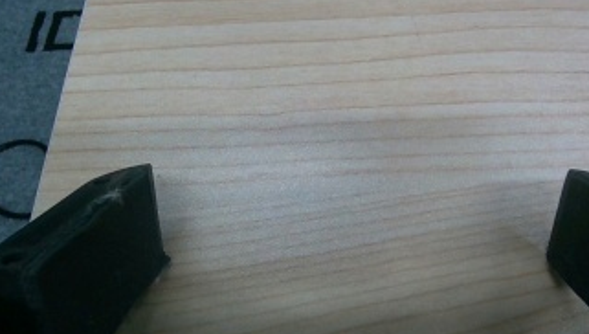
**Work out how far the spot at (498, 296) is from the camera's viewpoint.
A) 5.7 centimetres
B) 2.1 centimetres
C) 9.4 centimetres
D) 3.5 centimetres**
C

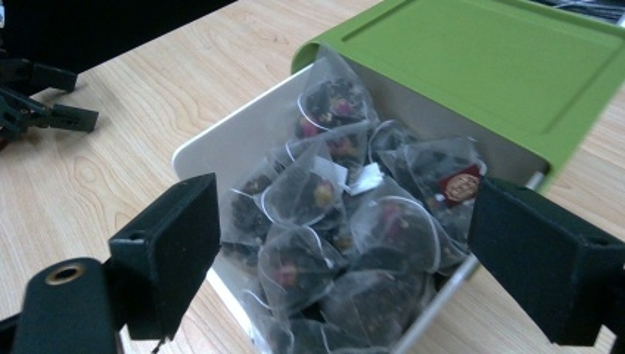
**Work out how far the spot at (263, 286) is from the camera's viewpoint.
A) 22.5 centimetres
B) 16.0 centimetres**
B

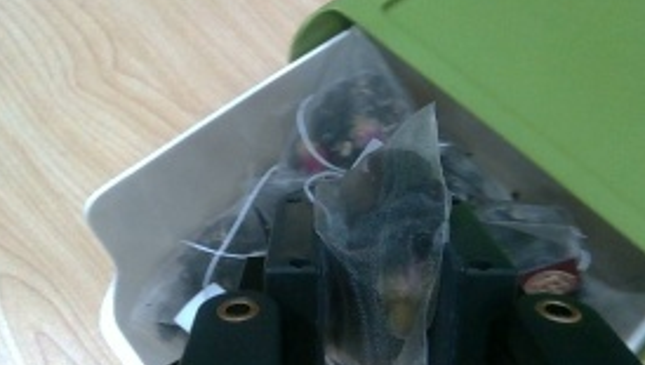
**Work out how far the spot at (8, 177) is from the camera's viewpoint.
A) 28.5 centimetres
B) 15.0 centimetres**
A

